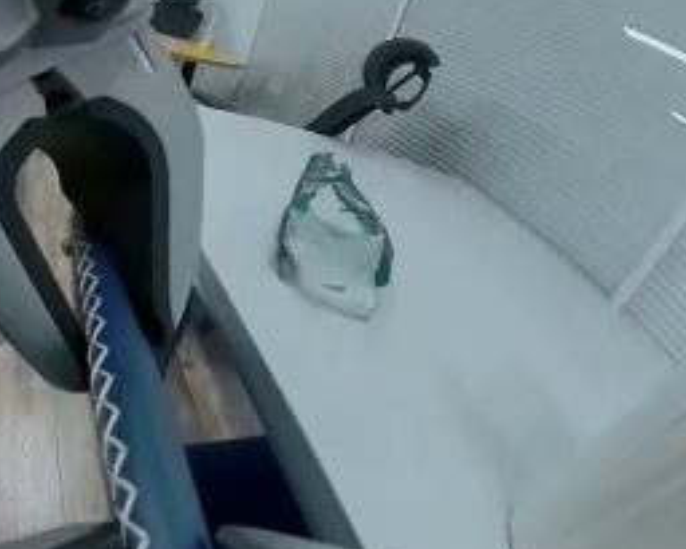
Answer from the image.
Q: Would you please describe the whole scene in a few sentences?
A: The view is tilted and shows a white tabletop with a crumpled, see-through item with green parts lying on it. Behind the table are a black curved object and a wall or window with horizontal blinds. On the left are grey and black gripper parts and a blue length of material with white zigzag stitching, with a wood-look floor below.
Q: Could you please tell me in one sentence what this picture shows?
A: A crumpled, clear and green plastic-looking item lies on a white table, seen from a camera mounted beside a gripper.
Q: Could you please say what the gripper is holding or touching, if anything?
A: Possibly the blue material with white zigzag stitching, but it's unclear.
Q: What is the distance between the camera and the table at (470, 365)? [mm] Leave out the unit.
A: 348
